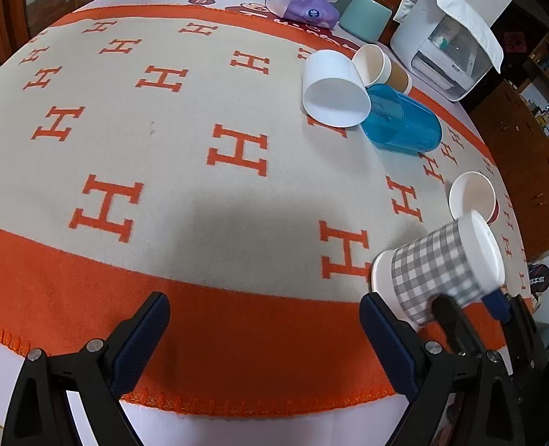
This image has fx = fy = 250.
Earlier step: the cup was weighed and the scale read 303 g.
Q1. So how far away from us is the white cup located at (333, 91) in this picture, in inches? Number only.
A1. 7.8

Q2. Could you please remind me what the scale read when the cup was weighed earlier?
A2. The scale read 303 g.

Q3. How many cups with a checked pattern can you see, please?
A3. Just one.

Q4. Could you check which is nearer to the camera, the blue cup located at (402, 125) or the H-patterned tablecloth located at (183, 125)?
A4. H-patterned tablecloth

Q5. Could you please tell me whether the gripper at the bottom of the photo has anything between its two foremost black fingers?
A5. No, there is nothing between those two fingers.

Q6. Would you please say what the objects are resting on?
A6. A table covered with a patterned cloth.

